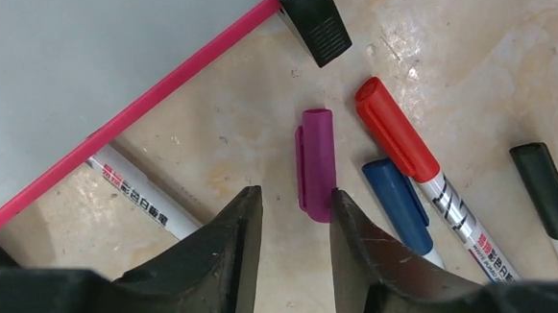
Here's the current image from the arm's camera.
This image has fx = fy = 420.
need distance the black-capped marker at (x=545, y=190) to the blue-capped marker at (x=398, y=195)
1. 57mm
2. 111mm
1. 57mm
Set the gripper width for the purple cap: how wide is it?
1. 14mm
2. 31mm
1. 14mm
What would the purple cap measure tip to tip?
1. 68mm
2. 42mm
2. 42mm
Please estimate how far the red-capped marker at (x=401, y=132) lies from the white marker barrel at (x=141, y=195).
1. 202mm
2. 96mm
2. 96mm
